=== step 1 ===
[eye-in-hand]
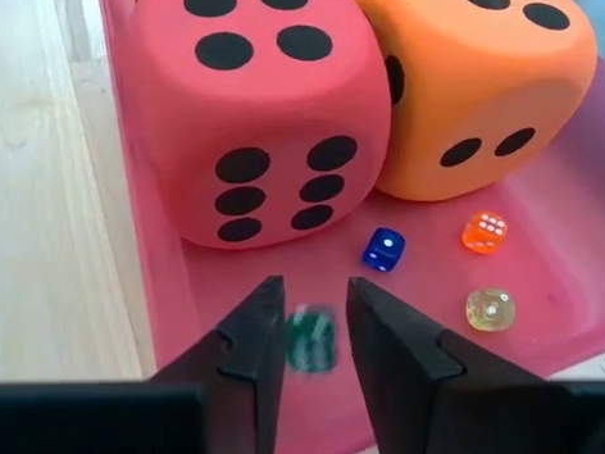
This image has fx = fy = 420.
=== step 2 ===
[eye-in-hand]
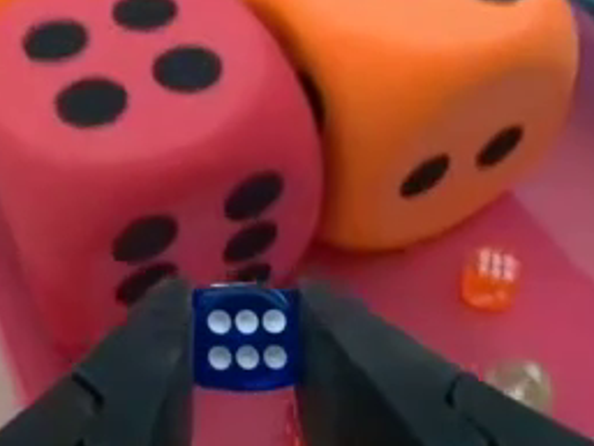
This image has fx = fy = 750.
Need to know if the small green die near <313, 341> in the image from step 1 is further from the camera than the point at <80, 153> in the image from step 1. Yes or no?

no

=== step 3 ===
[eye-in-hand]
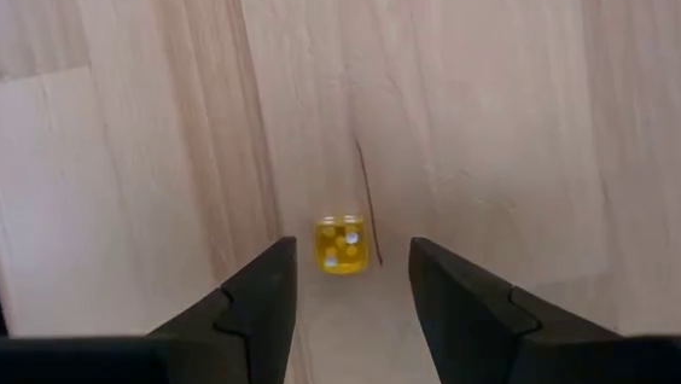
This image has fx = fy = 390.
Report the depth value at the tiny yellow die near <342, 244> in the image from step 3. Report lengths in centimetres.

11

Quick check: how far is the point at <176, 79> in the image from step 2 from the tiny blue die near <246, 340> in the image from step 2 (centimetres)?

9

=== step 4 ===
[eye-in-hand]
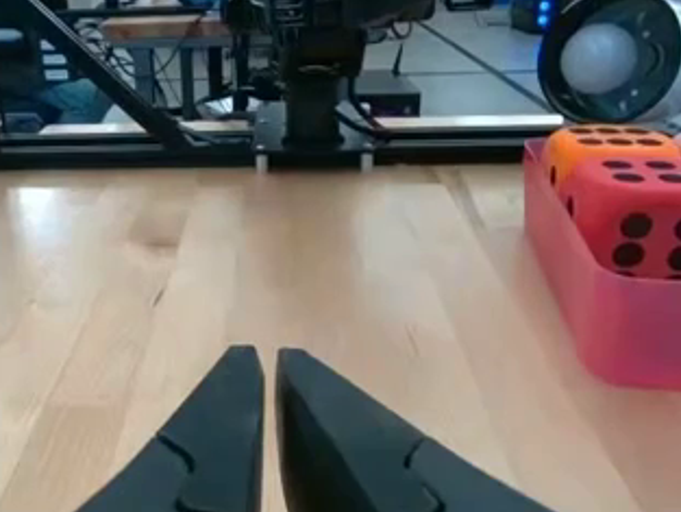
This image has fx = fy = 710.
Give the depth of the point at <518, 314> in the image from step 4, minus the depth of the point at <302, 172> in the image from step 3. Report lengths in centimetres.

36

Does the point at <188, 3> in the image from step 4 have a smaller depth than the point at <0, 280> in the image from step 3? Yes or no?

no

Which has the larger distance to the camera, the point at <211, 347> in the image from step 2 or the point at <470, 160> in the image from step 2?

point at <470, 160> in the image from step 2

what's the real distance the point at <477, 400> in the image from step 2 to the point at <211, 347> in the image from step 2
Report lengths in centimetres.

4

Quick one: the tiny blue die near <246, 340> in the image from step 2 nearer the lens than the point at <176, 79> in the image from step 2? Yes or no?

yes

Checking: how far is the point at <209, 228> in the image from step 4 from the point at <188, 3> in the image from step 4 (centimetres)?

162

